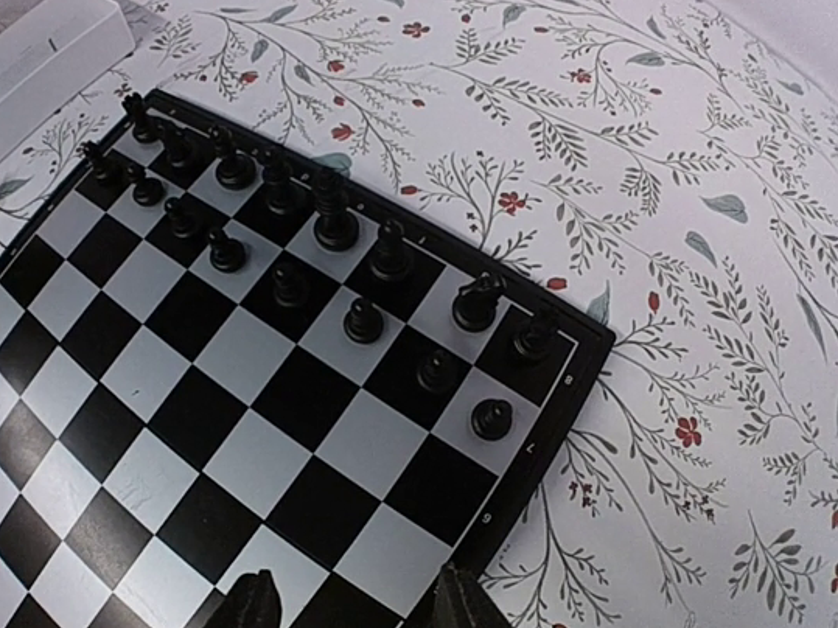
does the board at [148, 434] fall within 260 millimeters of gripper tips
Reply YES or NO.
YES

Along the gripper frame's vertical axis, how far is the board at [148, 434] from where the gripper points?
40 millimeters down

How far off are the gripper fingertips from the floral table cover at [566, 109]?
Roughly 276 millimeters

